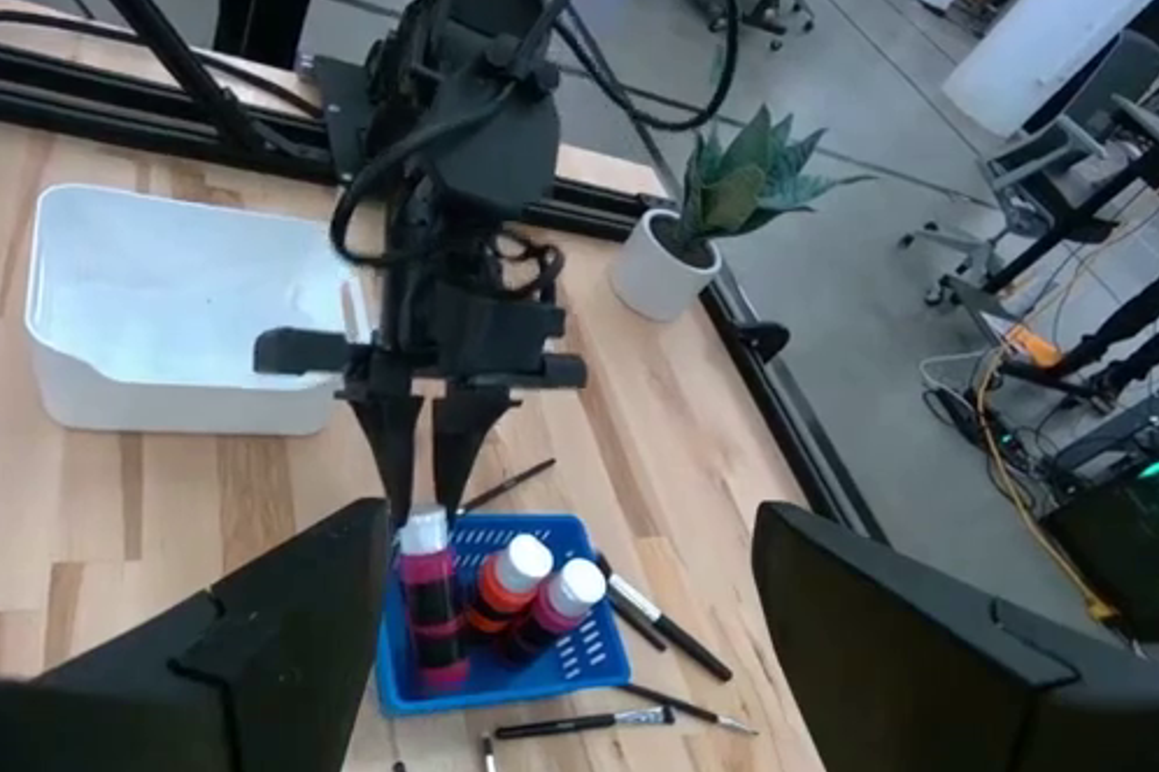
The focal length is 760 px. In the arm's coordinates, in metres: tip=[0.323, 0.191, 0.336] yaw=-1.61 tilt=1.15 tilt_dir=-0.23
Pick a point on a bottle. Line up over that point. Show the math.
Bottle: pixel (573, 591)
Going straight down, the gripper lands: below the image
Gap right in the image: about 0.136 m
Gap up in the image: about 0.148 m
Image right, in the arm's axes = (cos(yaw), sin(yaw)) = (cos(-1.61), sin(-1.61)) = (-0.039, -0.999)
Image up, in the arm's axes = (-sin(yaw), cos(yaw)) = (0.999, -0.039)
Move = gap right * image right + gap up * image up = 0.136 * (-0.039, -0.999) + 0.148 * (0.999, -0.039) = (0.143, -0.142) m
New position = tip + move = (0.323, 0.191) + (0.143, -0.142) = (0.466, 0.049) m
Distance to move = sqrt(0.143^2 + (-0.142)^2) = 0.202 m
Lined up before moving (within 0.02 m)? 0.202 >= 0.02, so no
